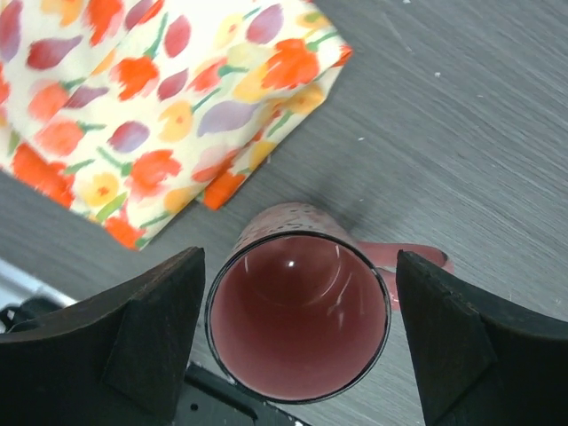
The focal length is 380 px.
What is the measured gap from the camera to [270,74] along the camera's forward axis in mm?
226

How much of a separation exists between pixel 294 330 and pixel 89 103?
0.643 ft

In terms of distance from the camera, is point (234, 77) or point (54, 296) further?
point (54, 296)

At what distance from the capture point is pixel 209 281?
0.295m

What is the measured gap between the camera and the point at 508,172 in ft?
0.929

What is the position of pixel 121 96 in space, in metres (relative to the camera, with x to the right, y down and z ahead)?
(-0.102, -0.073, 0.246)

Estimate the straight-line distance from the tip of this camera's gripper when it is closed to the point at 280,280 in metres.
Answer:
0.141

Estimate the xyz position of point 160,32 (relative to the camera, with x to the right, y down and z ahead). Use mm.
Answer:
(-74, -108, 233)

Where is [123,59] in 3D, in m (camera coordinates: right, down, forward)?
(-0.098, -0.094, 0.239)

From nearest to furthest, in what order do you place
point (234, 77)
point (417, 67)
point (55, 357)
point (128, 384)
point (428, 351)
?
point (55, 357) → point (128, 384) → point (428, 351) → point (234, 77) → point (417, 67)

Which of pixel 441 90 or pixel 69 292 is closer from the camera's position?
pixel 441 90

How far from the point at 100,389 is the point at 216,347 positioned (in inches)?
4.06

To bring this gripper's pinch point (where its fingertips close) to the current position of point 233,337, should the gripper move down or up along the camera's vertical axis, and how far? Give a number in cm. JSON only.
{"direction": "down", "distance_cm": 4.6}

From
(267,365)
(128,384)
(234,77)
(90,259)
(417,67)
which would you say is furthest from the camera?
(90,259)

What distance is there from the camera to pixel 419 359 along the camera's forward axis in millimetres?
117

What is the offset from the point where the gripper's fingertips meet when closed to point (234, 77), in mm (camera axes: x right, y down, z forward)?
(-35, -99, 81)

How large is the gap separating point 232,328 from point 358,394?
0.528 feet

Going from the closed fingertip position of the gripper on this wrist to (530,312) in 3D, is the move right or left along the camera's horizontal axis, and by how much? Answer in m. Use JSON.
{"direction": "right", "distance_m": 0.051}

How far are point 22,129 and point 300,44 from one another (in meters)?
0.188

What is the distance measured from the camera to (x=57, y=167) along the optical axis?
0.259 metres

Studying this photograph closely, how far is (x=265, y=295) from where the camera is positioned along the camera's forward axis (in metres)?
0.287

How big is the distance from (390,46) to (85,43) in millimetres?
201

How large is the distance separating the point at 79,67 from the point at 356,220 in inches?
8.29

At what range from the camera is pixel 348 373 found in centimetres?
18.5

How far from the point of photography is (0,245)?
293 millimetres

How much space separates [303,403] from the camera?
18.1 centimetres

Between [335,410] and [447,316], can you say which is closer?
[447,316]
